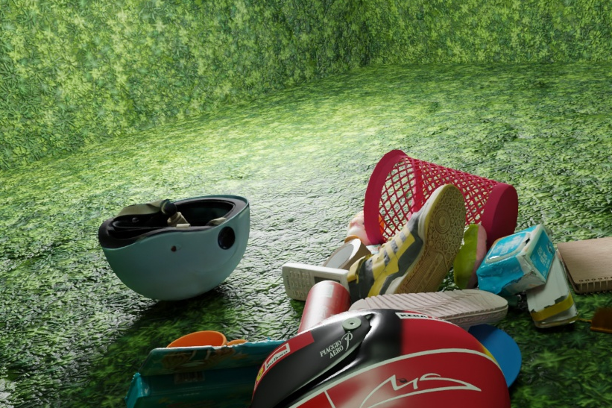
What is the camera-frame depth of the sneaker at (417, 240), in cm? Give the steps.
Edge pixels: (351, 301), (464, 199)
True size across the view: about 23.1 cm
Apparent size = sqrt((464 - 351)^2 + (301 - 199)^2) = 152 px
Focal length: about 680 px
Depth = focal length * true size / apparent size = 680 * 23.1 / 152 = 103.3 cm
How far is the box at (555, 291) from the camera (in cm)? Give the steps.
Edge pixels: (556, 251), (575, 319)
True size across the view: about 10.4 cm
Apparent size = sqrt((575 - 556)^2 + (319 - 251)^2) = 71 px
Depth = focal length * true size / apparent size = 680 * 10.4 / 71 = 99.6 cm
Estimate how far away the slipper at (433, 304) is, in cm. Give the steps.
Edge pixels: (348, 309), (507, 309)
True size across the view: about 20.5 cm
Apparent size = 507 - 348 = 159 px
Depth = focal length * true size / apparent size = 680 * 20.5 / 159 = 87.7 cm
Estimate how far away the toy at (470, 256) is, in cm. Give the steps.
Edge pixels: (480, 224), (459, 288)
True size across the view: about 10.5 cm
Apparent size = sqrt((480 - 459)^2 + (288 - 224)^2) = 67 px
Depth = focal length * true size / apparent size = 680 * 10.5 / 67 = 106.6 cm
